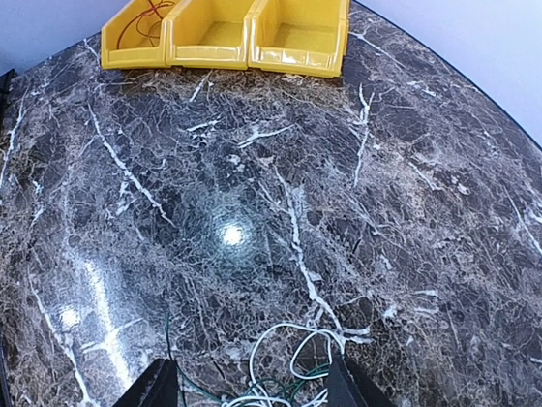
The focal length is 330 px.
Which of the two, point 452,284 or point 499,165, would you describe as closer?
point 452,284

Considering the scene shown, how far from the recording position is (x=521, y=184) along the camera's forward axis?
1.062ft

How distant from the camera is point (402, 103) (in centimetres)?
39.7

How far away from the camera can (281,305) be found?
0.903ft

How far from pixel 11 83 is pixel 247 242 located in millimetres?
633

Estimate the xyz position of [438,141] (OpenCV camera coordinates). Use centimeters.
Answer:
(20.2, -7.3, 36.1)

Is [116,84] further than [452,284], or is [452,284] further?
[116,84]

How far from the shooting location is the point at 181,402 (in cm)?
23.3

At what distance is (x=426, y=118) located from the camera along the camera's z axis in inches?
15.02

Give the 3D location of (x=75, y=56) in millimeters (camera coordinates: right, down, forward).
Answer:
(-382, -292, 531)

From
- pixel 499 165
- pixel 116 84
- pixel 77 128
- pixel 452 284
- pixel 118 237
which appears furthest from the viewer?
pixel 116 84

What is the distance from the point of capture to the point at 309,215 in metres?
0.32

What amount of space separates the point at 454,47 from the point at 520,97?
0.14 meters

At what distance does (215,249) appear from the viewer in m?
0.31

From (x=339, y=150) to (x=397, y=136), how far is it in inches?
3.01

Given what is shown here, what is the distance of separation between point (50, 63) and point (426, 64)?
69.7 cm

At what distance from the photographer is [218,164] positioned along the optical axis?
35.8 cm

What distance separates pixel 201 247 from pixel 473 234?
0.27 metres

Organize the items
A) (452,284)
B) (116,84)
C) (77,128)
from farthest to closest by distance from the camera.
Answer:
(116,84) → (77,128) → (452,284)

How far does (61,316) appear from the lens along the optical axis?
272 millimetres

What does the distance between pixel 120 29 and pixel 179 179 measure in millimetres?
313

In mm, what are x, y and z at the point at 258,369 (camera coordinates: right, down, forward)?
(-9, 135, 247)
